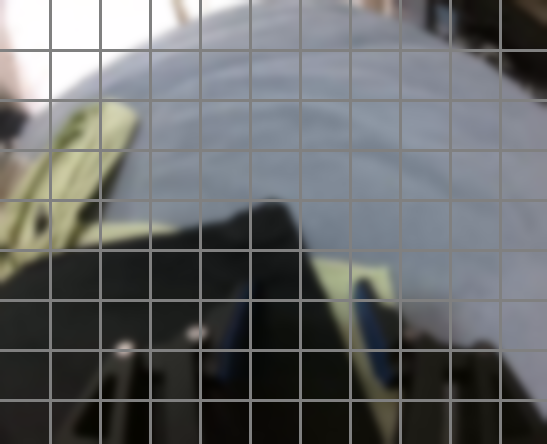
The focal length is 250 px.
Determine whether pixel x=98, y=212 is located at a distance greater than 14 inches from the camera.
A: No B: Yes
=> A
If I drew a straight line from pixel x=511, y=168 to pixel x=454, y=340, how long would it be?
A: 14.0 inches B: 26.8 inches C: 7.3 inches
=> C
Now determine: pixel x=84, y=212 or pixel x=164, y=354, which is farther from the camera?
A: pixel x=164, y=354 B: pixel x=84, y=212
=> B
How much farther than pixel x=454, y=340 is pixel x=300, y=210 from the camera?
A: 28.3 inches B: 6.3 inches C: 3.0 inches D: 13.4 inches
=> C
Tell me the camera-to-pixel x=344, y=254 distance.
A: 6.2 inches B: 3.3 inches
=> A
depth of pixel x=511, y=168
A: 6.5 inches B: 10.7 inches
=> A
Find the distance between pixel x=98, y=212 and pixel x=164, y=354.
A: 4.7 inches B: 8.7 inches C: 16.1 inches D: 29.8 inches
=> B
